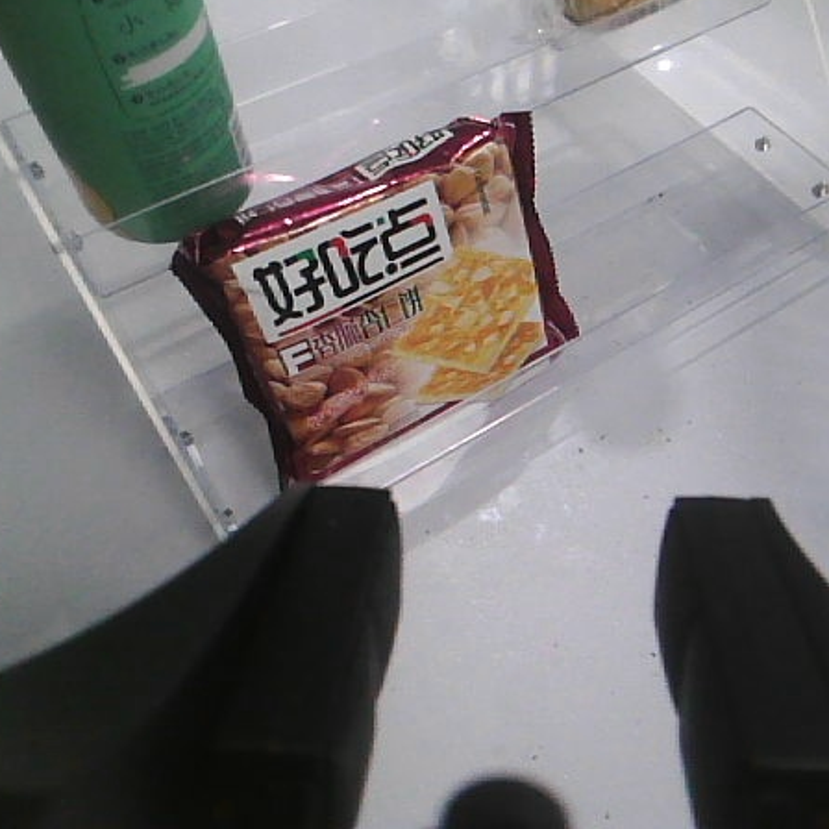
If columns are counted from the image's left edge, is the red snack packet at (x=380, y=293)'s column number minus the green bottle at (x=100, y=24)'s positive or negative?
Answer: Positive.
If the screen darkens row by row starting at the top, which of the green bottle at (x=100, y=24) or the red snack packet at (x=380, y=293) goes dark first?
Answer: The green bottle.
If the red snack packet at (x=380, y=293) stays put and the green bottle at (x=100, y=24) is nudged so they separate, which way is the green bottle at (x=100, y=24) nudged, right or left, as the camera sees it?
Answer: Left.
